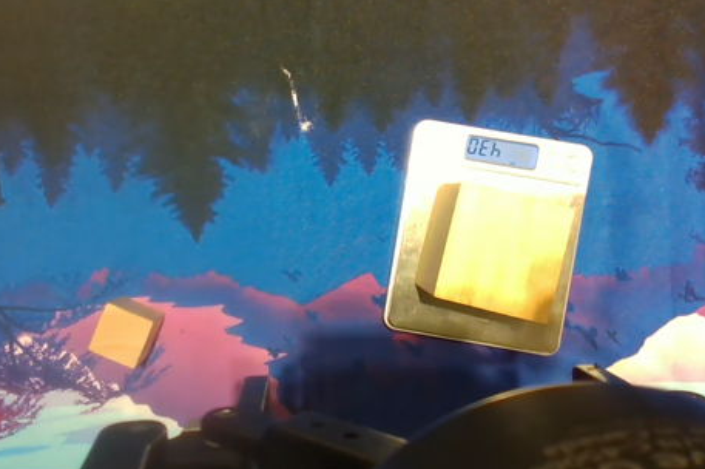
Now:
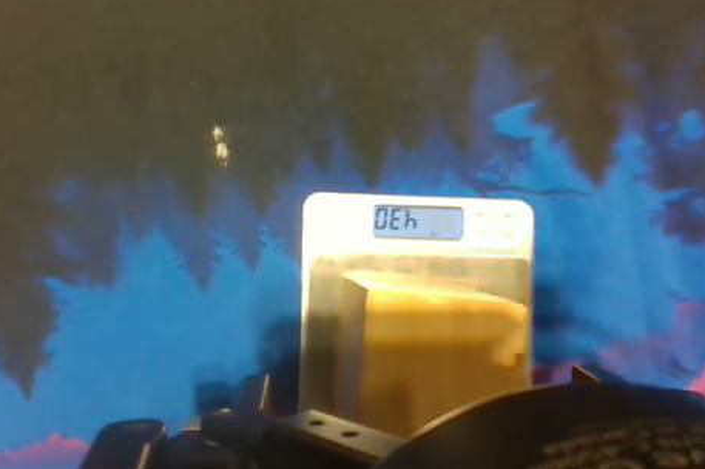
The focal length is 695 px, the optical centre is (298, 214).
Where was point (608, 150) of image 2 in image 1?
[662, 117]
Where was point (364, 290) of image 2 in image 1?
[456, 191]
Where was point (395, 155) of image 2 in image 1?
[491, 99]
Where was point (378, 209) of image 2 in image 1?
[471, 138]
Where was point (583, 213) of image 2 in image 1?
[634, 164]
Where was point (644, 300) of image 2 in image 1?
[672, 238]
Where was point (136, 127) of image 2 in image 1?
[297, 54]
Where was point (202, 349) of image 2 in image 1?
[324, 226]
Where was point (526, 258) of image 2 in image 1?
[582, 191]
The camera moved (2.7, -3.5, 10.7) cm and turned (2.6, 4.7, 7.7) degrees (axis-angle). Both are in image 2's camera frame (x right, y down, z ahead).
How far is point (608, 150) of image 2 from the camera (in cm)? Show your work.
Same point in image 1: (662, 117)
Lens distortion: small
Without the rotation = (662, 117) rotated by (-2.6, -4.7, -7.7) degrees = (577, 110)
Shift in y = 110 - 150 = -40 px
Pixels from centre = 110 - 214 = -104 px
Depth = (focal length * move down - pixels from centre * move ahead) / shift = (695 * (-3.5) - (-104) * 10.7) / (-40) = (-2432.5 - (-1112.8)) / (-40) = -1319.7 / (-40) = 33.0 cm
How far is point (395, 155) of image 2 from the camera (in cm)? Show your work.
Same point in image 1: (491, 99)
Lens distortion: small
Without the rotation = (491, 99) rotated by (-2.6, -4.7, -7.7) degrees = (415, 113)
Shift in y = 113 - 155 = -42 px
Pixels from centre = 113 - 214 = -101 px
Depth = (focal length * move down - pixels from centre * move ahead) / shift = (695 * (-3.5) - (-101) * 10.7) / (-42) = (-2432.5 - (-1080.7)) / (-42) = -1351.8 / (-42) = 32.2 cm
